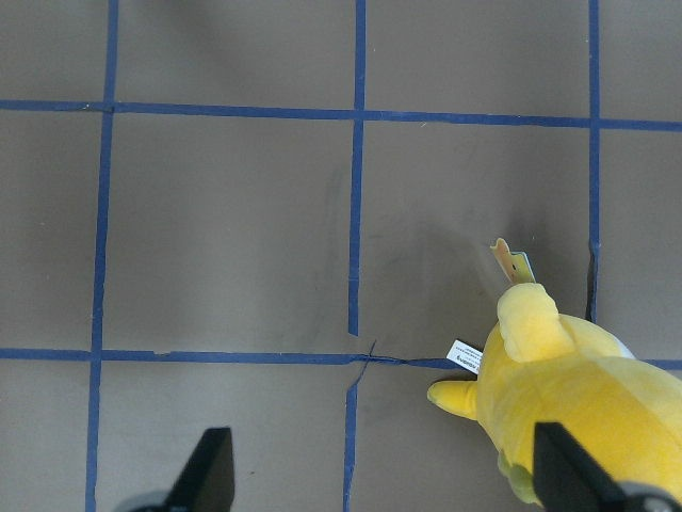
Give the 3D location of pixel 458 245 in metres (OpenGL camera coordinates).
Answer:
(0.115, 0.012, -0.490)

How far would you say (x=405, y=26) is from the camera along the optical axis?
498mm

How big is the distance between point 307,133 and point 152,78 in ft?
0.53

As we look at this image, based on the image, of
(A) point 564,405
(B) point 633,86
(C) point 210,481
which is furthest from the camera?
(B) point 633,86

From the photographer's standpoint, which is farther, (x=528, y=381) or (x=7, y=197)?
(x=7, y=197)

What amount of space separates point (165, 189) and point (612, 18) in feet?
1.59

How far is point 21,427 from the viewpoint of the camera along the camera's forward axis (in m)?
0.47

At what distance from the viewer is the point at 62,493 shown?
0.47m

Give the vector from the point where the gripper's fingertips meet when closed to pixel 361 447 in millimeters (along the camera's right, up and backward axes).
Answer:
(6, -125, -317)

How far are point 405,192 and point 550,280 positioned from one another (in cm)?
16.8

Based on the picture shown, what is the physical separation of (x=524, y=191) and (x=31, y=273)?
0.49 metres

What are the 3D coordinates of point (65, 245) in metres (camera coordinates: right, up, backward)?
(-0.267, 0.011, -0.476)

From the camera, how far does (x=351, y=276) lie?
485 millimetres

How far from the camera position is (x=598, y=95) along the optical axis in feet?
1.65

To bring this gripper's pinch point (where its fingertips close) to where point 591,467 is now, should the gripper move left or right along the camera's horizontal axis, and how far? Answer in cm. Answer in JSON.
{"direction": "right", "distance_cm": 4.7}

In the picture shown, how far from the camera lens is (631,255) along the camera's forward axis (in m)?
0.49

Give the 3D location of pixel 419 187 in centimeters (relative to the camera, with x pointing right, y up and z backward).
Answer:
(7.6, 7.0, -49.1)

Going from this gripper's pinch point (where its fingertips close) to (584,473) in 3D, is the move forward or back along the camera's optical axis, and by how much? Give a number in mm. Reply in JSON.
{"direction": "back", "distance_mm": 45}

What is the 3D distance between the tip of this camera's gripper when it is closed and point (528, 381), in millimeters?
213

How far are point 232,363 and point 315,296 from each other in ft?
0.34

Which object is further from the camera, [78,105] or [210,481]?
[78,105]

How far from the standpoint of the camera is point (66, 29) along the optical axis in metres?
0.49

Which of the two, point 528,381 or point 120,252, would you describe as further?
point 120,252

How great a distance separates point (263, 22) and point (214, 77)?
7.4cm

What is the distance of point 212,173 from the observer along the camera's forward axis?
19.08 inches

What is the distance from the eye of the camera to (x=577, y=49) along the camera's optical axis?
50.3 cm

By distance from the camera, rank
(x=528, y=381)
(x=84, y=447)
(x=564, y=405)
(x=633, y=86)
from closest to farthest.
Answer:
(x=564, y=405), (x=528, y=381), (x=84, y=447), (x=633, y=86)
